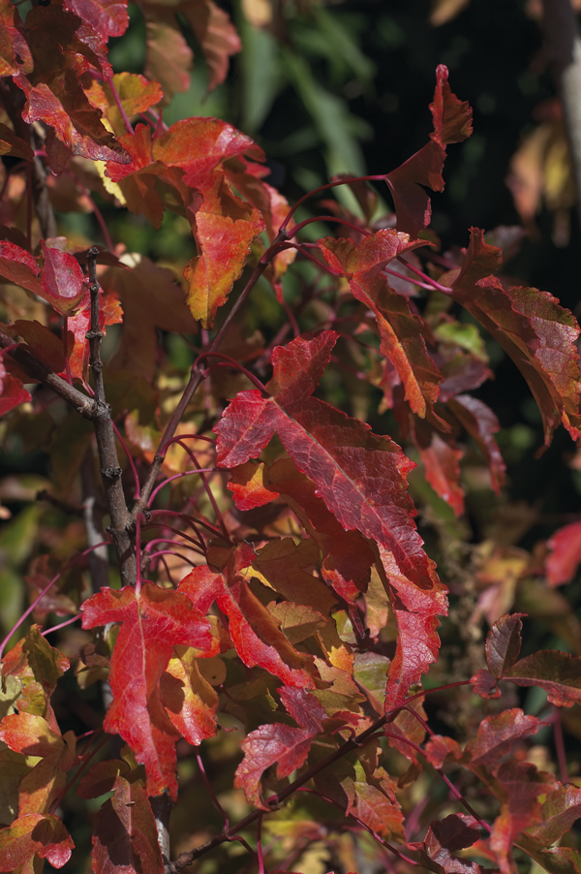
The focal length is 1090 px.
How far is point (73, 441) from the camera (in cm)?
37.5
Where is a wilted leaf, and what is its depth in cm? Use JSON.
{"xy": [145, 670], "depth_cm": 26.0}
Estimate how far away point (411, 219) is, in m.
0.27
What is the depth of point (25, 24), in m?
0.29
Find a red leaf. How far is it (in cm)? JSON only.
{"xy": [345, 488], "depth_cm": 26.3}
